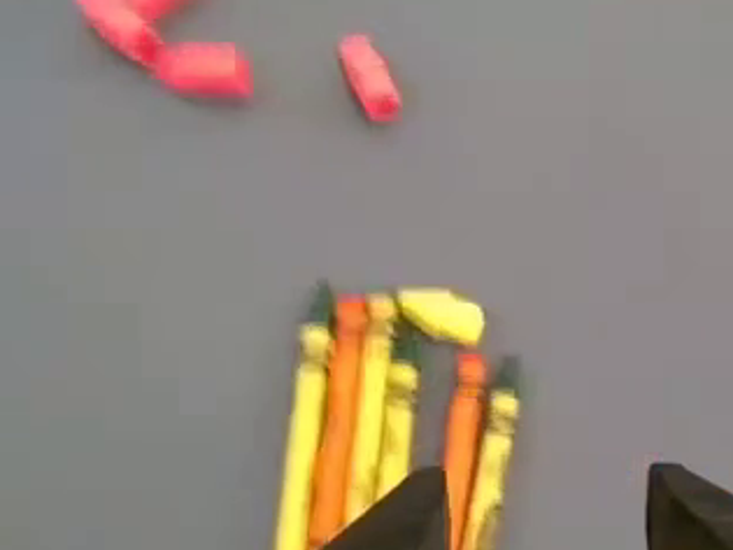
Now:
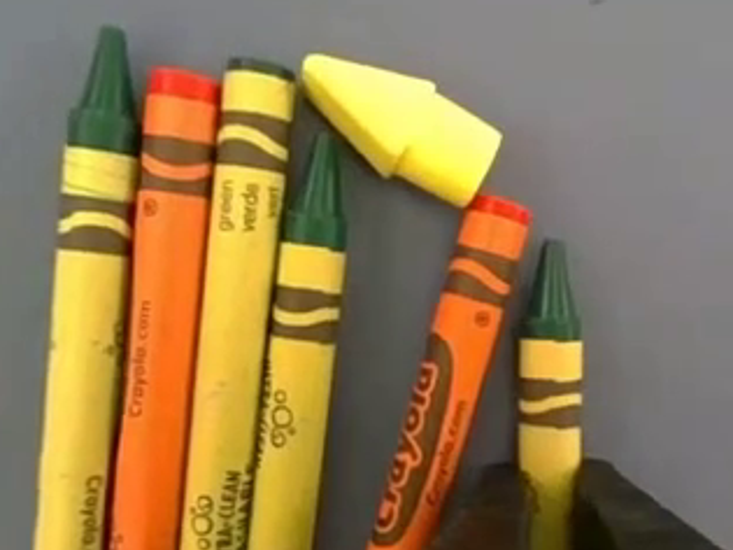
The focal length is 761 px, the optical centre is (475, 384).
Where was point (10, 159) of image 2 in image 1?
[276, 336]
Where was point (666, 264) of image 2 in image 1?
[557, 375]
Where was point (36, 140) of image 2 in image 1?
[287, 328]
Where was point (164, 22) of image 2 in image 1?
[341, 281]
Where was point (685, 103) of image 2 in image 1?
[557, 307]
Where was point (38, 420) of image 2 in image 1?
[279, 448]
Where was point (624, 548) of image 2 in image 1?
on the gripper
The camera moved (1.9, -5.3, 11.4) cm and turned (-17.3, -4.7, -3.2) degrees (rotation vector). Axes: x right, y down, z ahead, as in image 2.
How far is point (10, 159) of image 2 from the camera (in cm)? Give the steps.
Same point in image 1: (276, 336)
Lens distortion: small
Corrected for the turn = (276, 336) rotated by (17.3, 4.7, 3.2) degrees = (340, 86)
Disparity in x = 340 - 10 = 330 px
Pixels from centre = 340 - 475 = -135 px
Depth = (focal length * move right - pixels from centre * move ahead) / disparity = (761 * 1.9 - (-135) * 11.4) / 330 = (1445.9 - (-1539)) / 330 = 2984.9 / 330 = 9.0 cm
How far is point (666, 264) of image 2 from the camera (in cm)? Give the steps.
Same point in image 1: (557, 375)
Lens distortion: small
Corrected for the turn = (557, 375) rotated by (17.3, 4.7, 3.2) degrees = (634, 142)
Disparity in y = 142 - 264 = -122 px
Pixels from centre = 142 - 384 = -242 px
Depth = (focal length * move down - pixels from centre * move ahead) / disparity = (761 * (-5.3) - (-242) * 11.4) / (-122) = (-4033.3 - (-2758.8)) / (-122) = -1274.5 / (-122) = 10.4 cm
